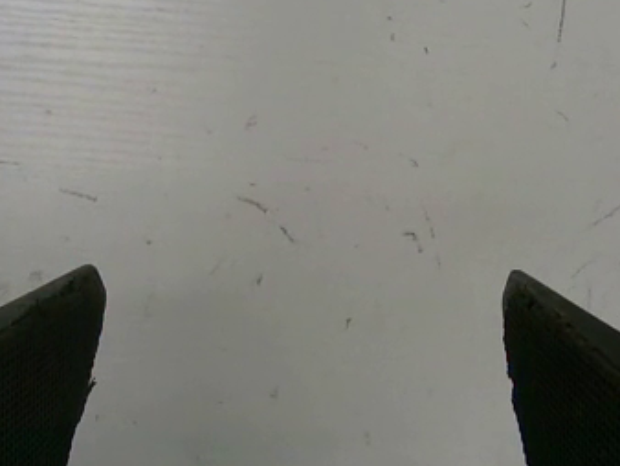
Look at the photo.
Estimate the camera's range to the spot at pixel (576,415).
Answer: 10.4 cm.
Checking: how far is the spot at pixel (248,48) from the spot at pixel (586,211)?
Answer: 21.3 cm.
Which would the camera see as farther away: the spot at pixel (501,459) or the spot at pixel (177,160)?
Answer: The spot at pixel (501,459).
